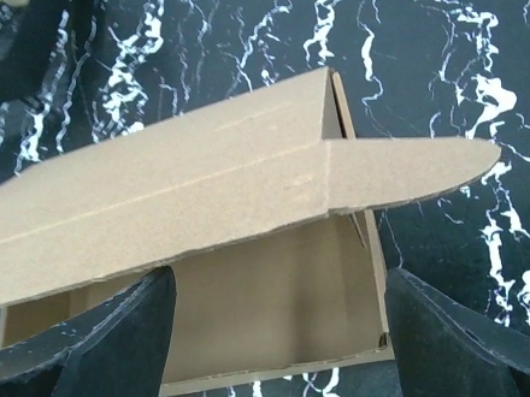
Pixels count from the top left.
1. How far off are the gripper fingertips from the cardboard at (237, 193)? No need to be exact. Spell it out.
four centimetres
